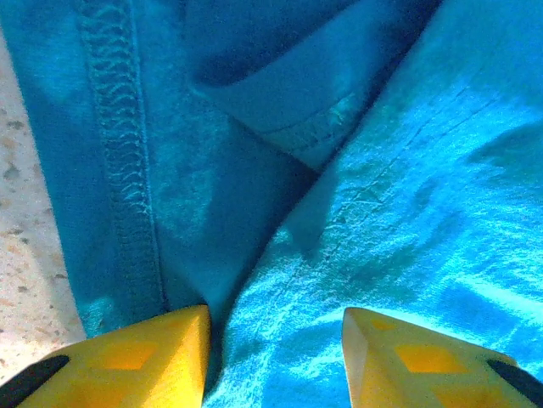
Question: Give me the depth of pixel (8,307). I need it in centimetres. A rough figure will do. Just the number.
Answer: 8

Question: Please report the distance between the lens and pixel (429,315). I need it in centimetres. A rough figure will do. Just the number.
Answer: 10

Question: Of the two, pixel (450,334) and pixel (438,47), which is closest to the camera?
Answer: pixel (438,47)

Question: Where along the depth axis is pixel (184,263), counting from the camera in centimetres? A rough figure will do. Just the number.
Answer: 8

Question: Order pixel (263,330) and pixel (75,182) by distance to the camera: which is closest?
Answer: pixel (75,182)

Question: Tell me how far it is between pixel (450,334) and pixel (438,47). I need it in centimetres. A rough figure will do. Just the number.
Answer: 9

